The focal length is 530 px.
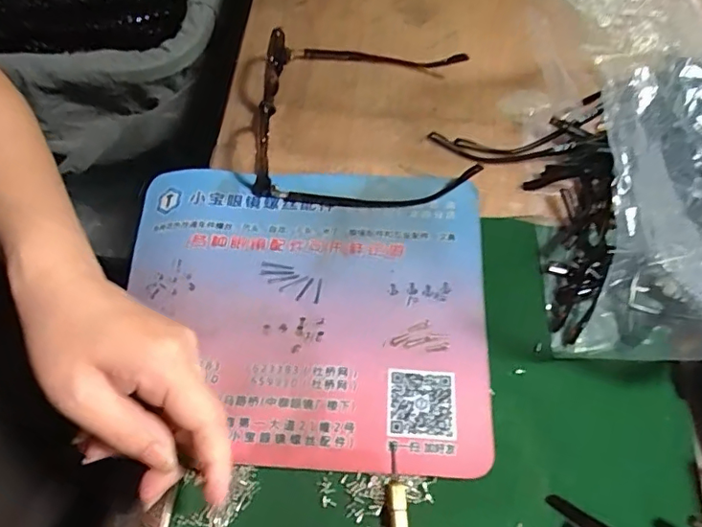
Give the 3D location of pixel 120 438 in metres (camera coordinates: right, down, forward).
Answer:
(-0.104, 0.079, 0.241)

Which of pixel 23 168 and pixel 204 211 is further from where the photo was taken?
pixel 204 211

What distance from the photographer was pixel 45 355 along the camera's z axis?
23.4cm

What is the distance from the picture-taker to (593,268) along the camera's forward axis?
13.26 inches

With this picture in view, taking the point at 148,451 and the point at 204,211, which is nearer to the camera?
the point at 148,451

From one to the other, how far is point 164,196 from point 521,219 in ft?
0.832

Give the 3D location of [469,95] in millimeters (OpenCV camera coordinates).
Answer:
(95, -135, 427)

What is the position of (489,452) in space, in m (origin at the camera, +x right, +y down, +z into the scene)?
(0.078, 0.106, 0.299)

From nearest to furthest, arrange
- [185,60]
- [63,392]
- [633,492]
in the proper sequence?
[63,392], [633,492], [185,60]

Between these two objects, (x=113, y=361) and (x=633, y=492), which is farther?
(x=633, y=492)

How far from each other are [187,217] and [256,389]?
0.431 feet

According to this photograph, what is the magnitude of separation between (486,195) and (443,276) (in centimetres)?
7.6

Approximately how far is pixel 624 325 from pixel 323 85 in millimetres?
280

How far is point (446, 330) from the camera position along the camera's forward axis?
333 mm

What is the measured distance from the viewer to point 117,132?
679 millimetres

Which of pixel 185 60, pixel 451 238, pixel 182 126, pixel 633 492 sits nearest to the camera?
pixel 633 492

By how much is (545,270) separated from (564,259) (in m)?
0.014

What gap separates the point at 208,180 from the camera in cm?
38.1

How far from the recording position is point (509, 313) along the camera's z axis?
342 mm

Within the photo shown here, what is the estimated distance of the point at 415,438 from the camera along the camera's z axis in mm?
301

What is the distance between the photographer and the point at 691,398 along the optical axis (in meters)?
0.308

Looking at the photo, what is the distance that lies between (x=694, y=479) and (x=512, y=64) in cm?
31.6

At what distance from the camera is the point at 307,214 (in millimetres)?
372
